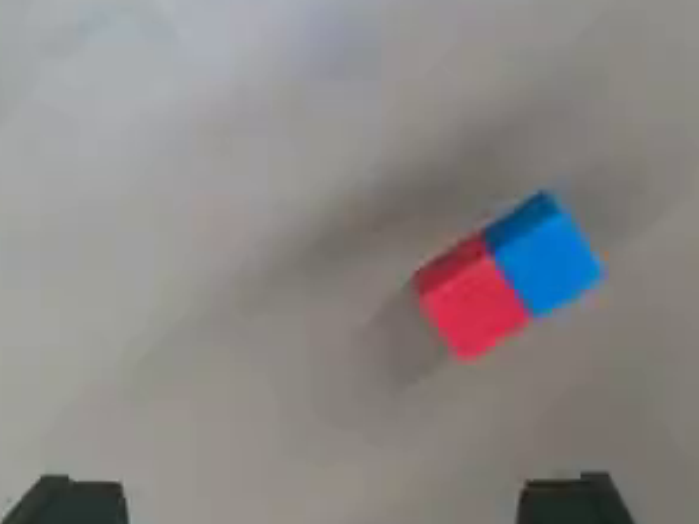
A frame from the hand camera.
Input: Estimate the true distance between point (368, 195) and the red magnetic block located at (465, 297).
1: 3.8 cm
2: 17.9 cm
3: 6.4 cm
4: 10.7 cm
Output: 3: 6.4 cm
Input: Check whether point (688, 451) lies at a greater depth than the blue magnetic block located at (548, 252).
1: Yes
2: No
Output: 1: Yes
Input: Please report the distance between the lens and point (574, 337).
1: 24.0 cm
2: 42.2 cm
3: 7.8 cm
4: 13.7 cm
Output: 2: 42.2 cm
Input: Distance from the blue magnetic block located at (548, 252) to point (387, 3)?
1: 5.9 cm
2: 12.3 cm
Output: 2: 12.3 cm
Input: i need the depth for the red magnetic block located at (465, 297)
1: 37.4 cm
2: 79.0 cm
Output: 1: 37.4 cm
Input: Depth of point (34, 200) from the viewer?
1: 63.1 cm
2: 100.2 cm
3: 39.7 cm
Output: 3: 39.7 cm
